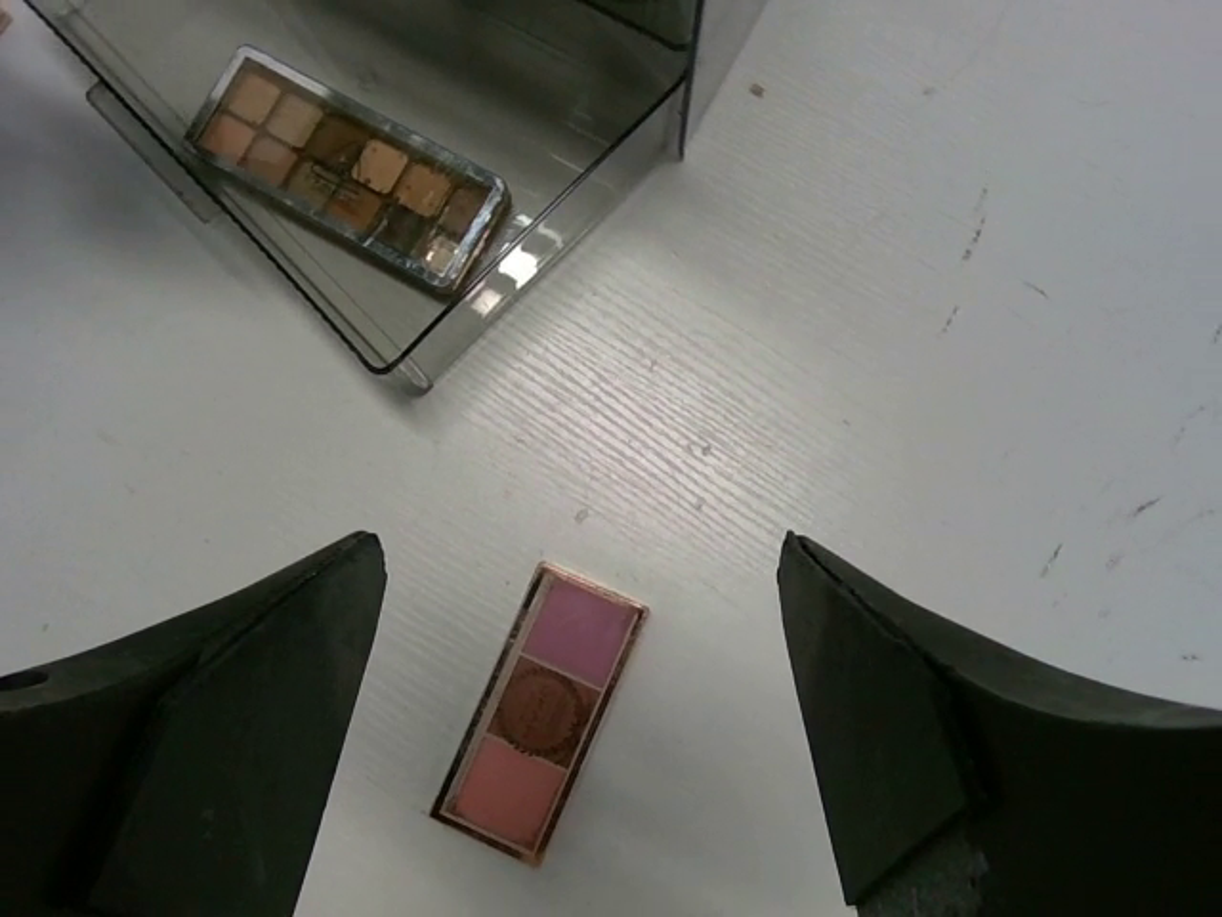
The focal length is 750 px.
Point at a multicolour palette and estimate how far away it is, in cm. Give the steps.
Position in the image: (358, 176)
Edge pixels: (211, 95), (486, 245)
Apparent size = √((486 − 211)² + (245 − 95)²) = 313 px
True size ≈ 13.4 cm
Depth = focal length × true size ÷ apparent size = 750 × 13.4 ÷ 313 = 32.1 cm
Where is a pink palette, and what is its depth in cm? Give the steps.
Position in the image: (510, 778)
Edge pixels: (484, 842), (594, 585)
Apparent size = √((594 − 484)² + (842 − 585)²) = 280 px
True size ≈ 10.5 cm
Depth = focal length × true size ÷ apparent size = 750 × 10.5 ÷ 280 = 28.1 cm
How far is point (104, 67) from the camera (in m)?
0.325
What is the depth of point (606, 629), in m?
0.289
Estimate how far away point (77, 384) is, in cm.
30.8
